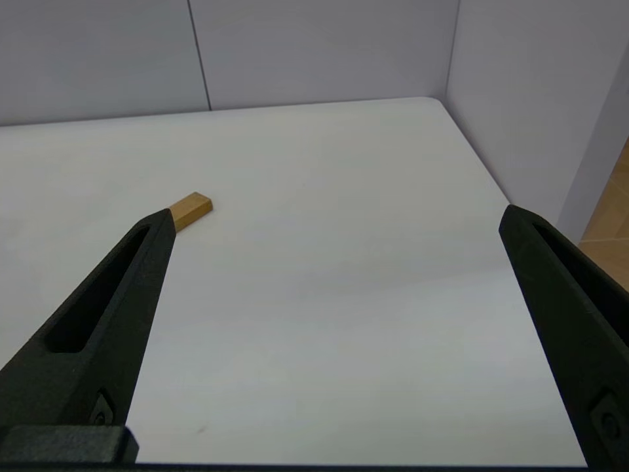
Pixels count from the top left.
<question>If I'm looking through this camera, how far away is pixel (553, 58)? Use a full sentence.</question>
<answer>Along the camera's viewing axis, pixel (553, 58) is 38.4 cm out.</answer>
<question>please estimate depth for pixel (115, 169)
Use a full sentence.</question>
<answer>The depth of pixel (115, 169) is 56.2 cm.</answer>
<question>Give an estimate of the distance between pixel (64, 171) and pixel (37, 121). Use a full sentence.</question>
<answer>A string stretched from pixel (64, 171) to pixel (37, 121) would measure 17.3 cm.</answer>
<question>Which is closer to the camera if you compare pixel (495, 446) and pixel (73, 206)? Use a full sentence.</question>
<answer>When pixel (495, 446) and pixel (73, 206) are compared by distance to the camera, the closer is pixel (495, 446).</answer>
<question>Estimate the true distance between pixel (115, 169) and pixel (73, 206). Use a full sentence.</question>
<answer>A string stretched from pixel (115, 169) to pixel (73, 206) would measure 8.6 cm.</answer>
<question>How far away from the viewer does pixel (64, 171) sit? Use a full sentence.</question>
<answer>The distance between the lens and pixel (64, 171) is 56.6 cm.</answer>
